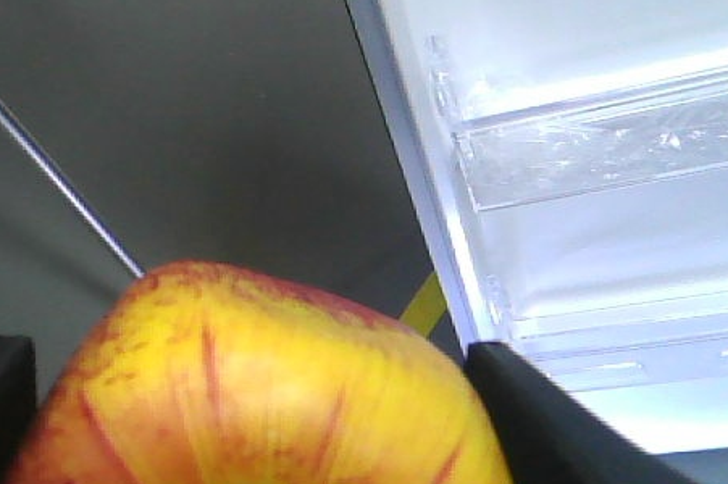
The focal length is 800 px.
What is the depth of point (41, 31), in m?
2.24
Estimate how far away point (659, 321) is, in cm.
68.5
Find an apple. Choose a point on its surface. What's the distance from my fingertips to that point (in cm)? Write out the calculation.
Where the fingertips would meet: at (255, 394), depth: about 12.0 cm
Apple: at (249, 441), depth: about 8.5 cm
Ahead = object depth - fingertip depth = 8.5 - 12.0 = -3.5 cm
Right of the fingertips: about -0.1 cm
Down from the fingertips: about -0.4 cm
Straight-line distance = sqrt(ahead^2 + right^2 + down^2) = sqrt((-3.5)^2 + (-0.1)^2 + (-0.4)^2) = 3.5 cm
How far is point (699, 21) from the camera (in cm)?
47.2
